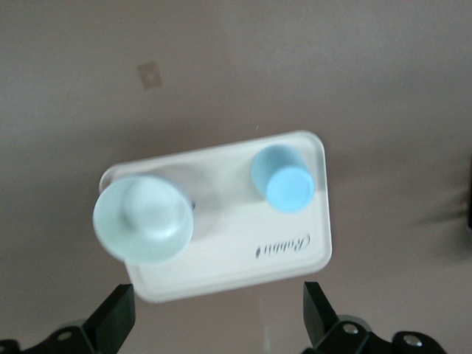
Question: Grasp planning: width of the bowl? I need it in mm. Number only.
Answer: 120

